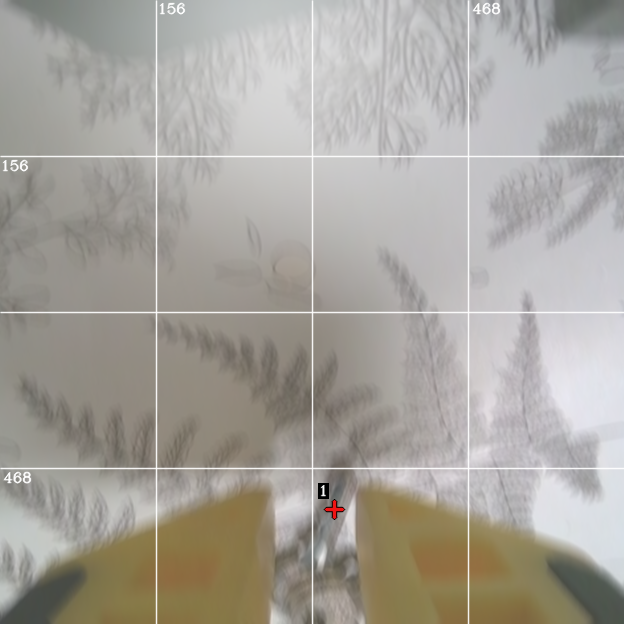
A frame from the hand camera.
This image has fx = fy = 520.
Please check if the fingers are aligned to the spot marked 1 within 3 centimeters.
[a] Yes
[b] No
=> a
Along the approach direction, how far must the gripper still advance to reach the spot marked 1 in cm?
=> 1.1 centimeters
